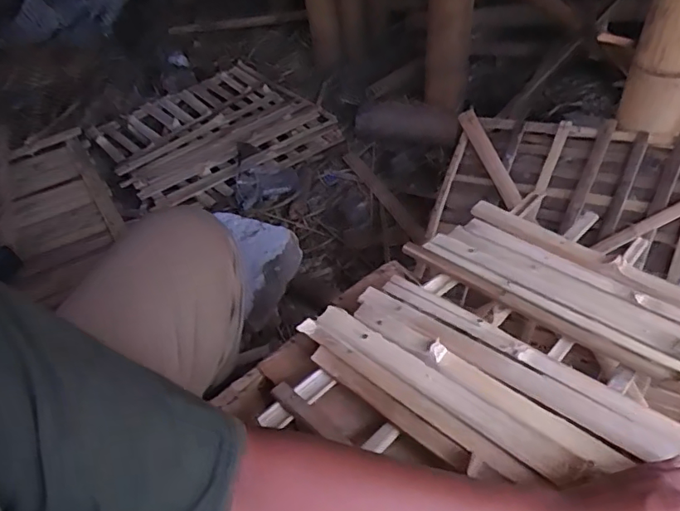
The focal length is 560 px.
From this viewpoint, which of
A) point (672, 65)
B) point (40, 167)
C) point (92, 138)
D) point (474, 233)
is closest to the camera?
point (474, 233)

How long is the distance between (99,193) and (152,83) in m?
0.493

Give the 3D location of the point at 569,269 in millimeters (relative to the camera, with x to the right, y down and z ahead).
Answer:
(274, 16, 666)

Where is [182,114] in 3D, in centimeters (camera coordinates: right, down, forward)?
(-41.0, -36.6, 145.2)

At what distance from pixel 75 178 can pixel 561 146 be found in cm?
95.6

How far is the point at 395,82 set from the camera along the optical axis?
4.498ft

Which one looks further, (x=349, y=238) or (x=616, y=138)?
(x=349, y=238)

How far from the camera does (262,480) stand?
1.289 ft

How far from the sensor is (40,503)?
29.4cm

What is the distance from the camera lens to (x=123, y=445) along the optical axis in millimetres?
316

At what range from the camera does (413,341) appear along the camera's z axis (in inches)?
23.40

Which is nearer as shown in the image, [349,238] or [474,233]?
[474,233]

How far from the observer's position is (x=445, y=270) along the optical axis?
0.669 metres

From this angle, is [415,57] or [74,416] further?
[415,57]

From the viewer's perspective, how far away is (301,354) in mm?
620

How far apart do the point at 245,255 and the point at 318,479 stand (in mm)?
651

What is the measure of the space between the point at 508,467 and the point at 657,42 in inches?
25.88

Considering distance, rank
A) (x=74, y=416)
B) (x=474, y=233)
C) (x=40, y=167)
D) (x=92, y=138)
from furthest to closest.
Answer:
(x=92, y=138), (x=40, y=167), (x=474, y=233), (x=74, y=416)

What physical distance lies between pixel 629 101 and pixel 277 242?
0.625 m

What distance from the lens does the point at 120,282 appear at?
562 millimetres

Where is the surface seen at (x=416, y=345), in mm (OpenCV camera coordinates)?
(81, 95, 590)

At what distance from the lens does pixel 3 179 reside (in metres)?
1.150

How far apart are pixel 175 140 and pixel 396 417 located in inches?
40.86
